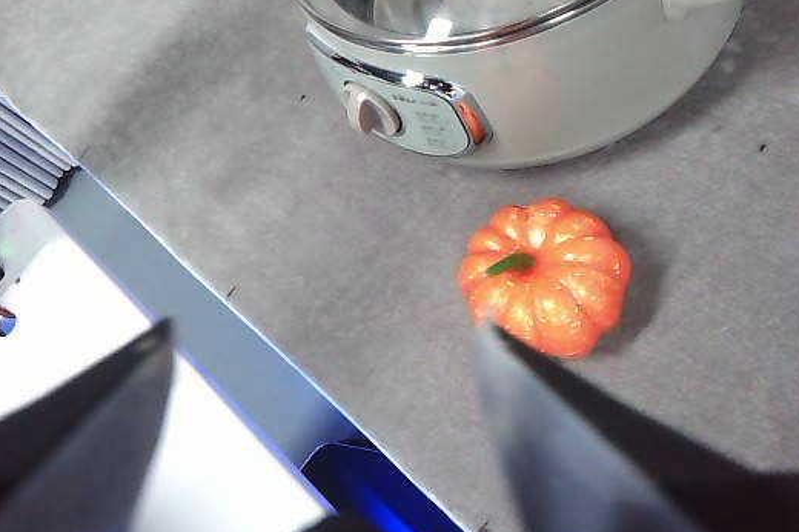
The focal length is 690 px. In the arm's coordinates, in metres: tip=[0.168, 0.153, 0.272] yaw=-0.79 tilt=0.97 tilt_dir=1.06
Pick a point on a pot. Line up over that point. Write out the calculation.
Pot: at (546, 66)
Spot straight below the gripper: (518, 515)
Error right in the picture ≈ 0.051 m
Error up in the picture ≈ 0.172 m
Picture right, in the arm's axes = (cos(yaw), sin(yaw)) = (cos(-0.79), sin(-0.79)) = (0.704, -0.710)
Picture up, in the arm's axes = (-sin(yaw), cos(yaw)) = (0.710, 0.704)
Move = error right × picture right + error up × picture up = 0.051 × (0.704, -0.710) + 0.172 × (0.710, 0.704) = (0.158, 0.085) m
Target = tip + move = (0.168, 0.153) + (0.158, 0.085) = (0.326, 0.238) m
Distance to move = √(0.158² + 0.085²) = 0.179 m
Lined up already (within 0.02 m)? 0.179 ≥ 0.02, so no
